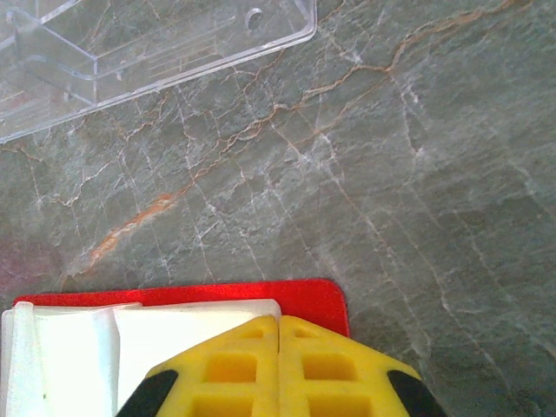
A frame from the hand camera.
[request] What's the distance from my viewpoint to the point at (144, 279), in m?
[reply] 0.125m
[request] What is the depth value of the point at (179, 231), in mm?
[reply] 118mm
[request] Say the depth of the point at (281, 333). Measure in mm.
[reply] 79mm
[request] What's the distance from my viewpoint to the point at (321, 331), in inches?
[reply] 3.1in
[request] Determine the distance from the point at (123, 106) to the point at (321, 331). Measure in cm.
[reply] 11.6cm
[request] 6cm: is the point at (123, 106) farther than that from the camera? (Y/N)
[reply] Y
